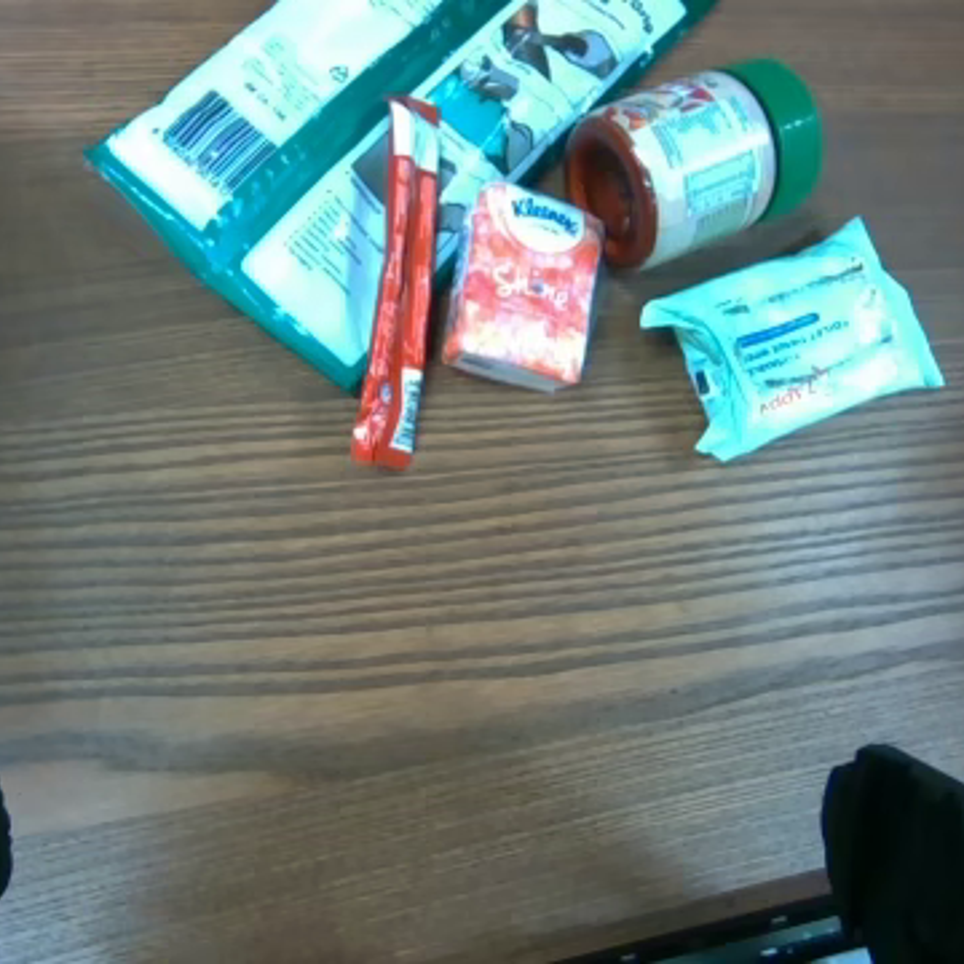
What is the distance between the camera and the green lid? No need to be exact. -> 34 cm
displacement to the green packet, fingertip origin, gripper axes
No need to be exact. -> left: 7 cm / up: 3 cm / forward: 29 cm
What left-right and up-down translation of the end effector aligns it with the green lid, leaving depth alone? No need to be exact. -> right: 14 cm / up: 6 cm
